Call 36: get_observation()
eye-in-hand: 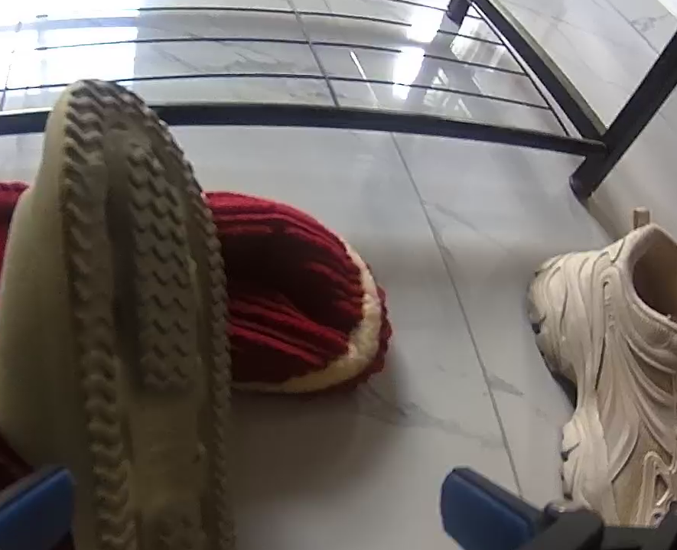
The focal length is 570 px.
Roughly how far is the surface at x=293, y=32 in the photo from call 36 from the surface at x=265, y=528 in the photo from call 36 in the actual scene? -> about 432 mm
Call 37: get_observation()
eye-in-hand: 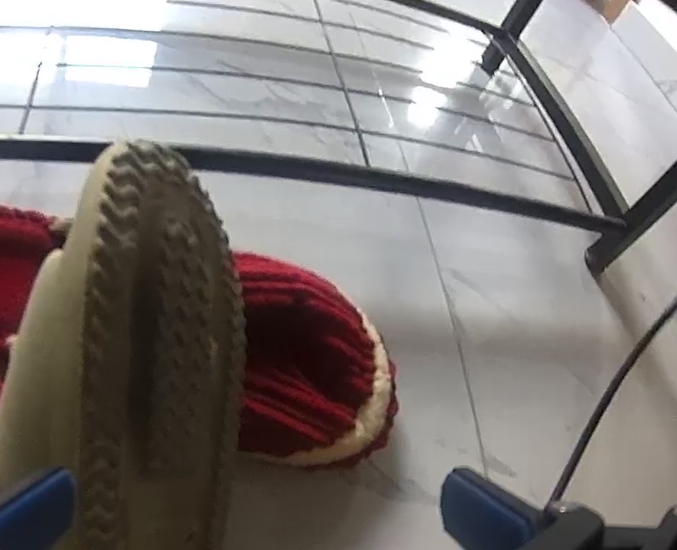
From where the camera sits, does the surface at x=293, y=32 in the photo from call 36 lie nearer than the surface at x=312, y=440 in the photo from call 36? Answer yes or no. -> no
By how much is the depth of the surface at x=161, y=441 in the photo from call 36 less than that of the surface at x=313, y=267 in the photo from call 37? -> 175 mm
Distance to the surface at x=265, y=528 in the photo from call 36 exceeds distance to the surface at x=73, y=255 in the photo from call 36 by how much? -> about 93 mm
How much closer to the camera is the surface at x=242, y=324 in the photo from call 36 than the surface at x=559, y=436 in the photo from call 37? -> 106 mm
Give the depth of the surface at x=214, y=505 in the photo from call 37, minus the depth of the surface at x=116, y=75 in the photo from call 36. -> -190 mm
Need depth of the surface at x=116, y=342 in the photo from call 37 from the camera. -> about 149 mm
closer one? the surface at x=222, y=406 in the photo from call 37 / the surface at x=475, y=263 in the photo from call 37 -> the surface at x=222, y=406 in the photo from call 37
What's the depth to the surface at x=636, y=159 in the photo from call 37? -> about 703 mm
